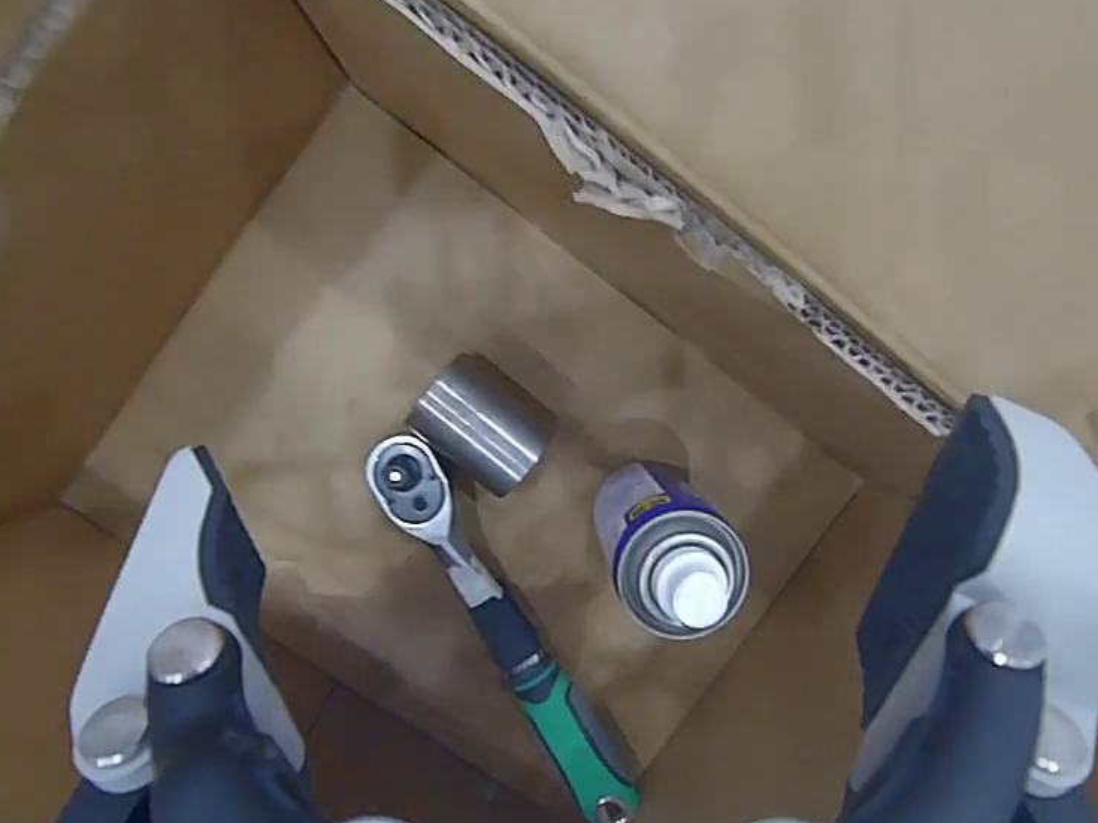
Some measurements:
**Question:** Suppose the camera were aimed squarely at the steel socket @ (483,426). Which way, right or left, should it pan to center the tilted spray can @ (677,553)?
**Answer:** right

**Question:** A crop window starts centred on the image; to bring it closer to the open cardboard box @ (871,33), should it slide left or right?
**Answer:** right

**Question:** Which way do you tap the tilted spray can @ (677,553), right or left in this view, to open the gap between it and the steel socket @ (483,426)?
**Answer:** right

